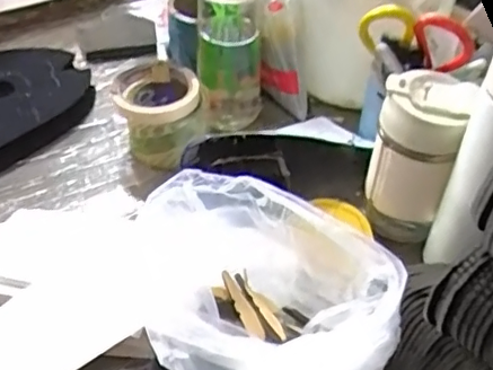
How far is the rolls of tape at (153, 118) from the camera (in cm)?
70.3
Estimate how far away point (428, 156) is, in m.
0.57
